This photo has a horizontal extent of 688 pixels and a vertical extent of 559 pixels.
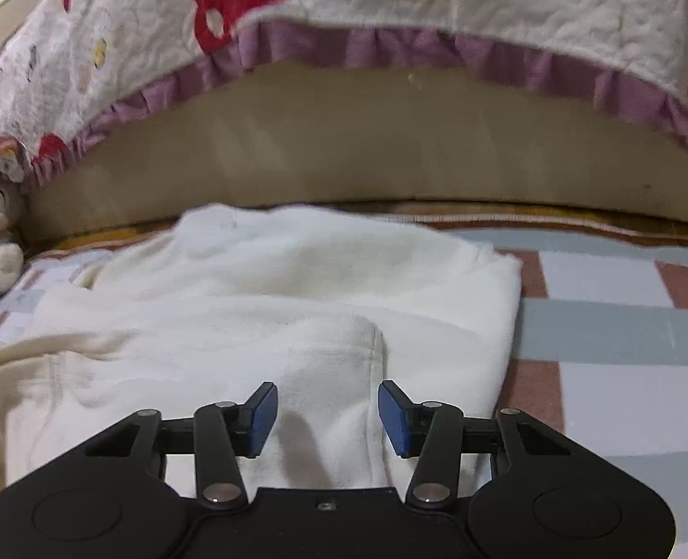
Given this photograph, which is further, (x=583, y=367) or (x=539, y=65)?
(x=539, y=65)

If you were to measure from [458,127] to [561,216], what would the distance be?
147 millimetres

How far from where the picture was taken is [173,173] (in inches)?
18.68

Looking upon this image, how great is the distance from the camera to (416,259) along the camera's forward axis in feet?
0.903

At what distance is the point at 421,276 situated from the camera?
26.9cm

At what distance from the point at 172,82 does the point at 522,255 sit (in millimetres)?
436

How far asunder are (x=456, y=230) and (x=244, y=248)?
0.678 feet

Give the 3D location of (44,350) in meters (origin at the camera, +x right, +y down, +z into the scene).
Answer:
(-0.264, 0.056, 0.226)

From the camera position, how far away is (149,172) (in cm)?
48.3

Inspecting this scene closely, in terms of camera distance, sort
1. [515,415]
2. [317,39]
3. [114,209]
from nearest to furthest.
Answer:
[515,415]
[317,39]
[114,209]

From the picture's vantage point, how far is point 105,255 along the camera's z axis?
503mm

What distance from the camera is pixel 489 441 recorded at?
0.082 metres

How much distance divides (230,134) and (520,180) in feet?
1.146

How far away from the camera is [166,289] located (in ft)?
1.059

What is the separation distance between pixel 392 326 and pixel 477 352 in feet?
0.178

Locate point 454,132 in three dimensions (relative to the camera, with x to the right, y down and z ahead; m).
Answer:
(0.116, -0.155, 0.339)

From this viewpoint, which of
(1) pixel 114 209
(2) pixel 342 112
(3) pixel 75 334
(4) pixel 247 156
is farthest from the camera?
(1) pixel 114 209

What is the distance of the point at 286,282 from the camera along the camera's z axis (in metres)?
0.278

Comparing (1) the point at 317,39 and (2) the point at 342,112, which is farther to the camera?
(2) the point at 342,112

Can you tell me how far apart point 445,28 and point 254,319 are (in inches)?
12.02

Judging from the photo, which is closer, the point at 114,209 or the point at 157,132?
the point at 157,132

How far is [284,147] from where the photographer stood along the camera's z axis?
0.407 m

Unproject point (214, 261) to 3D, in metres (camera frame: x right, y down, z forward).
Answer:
(-0.122, -0.019, 0.323)
